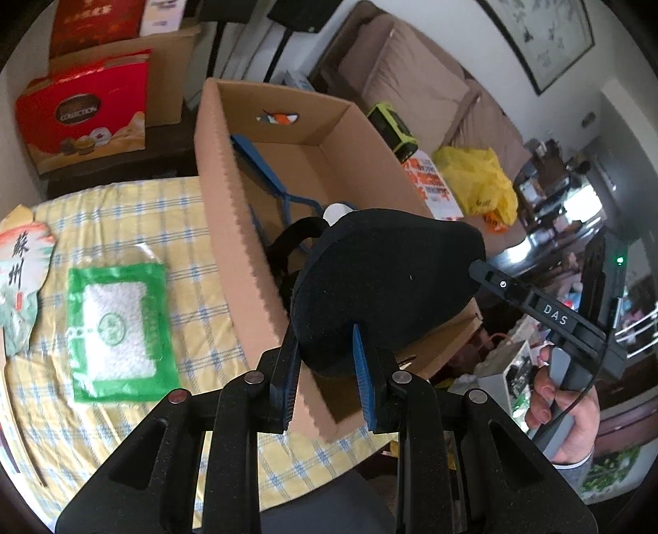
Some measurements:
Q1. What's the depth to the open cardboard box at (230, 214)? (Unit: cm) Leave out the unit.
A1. 17.7

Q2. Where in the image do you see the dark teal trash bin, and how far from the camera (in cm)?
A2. not in view

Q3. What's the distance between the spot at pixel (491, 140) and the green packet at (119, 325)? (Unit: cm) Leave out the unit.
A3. 172.9

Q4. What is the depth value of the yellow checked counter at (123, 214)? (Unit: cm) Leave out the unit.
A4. 22.3

